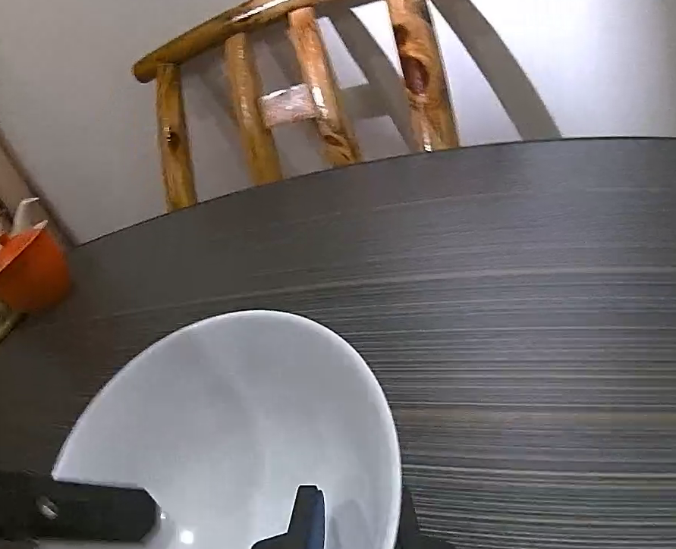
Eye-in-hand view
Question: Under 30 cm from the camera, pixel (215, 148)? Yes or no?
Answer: No

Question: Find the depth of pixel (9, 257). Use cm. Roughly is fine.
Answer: 36 cm

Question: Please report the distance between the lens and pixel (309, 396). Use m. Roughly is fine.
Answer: 0.13 m

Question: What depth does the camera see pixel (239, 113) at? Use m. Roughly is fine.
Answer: 0.51 m

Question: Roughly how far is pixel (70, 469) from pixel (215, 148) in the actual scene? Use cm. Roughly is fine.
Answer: 57 cm

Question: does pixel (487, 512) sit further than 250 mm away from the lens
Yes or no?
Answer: No

